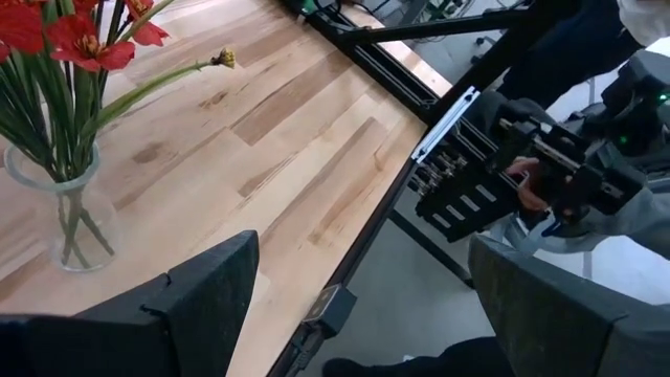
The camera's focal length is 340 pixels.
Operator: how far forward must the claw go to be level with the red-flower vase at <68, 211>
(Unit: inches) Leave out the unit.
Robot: 4.8
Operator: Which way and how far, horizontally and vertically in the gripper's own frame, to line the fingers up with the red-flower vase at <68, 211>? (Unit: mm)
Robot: left by 202, then down by 39
